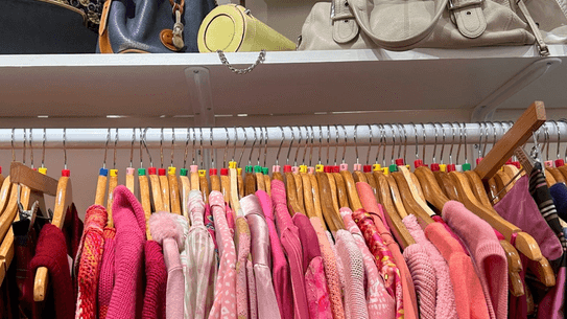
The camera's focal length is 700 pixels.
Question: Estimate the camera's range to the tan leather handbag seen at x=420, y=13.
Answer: 1185 mm

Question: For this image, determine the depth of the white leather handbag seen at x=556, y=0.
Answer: 1189 mm

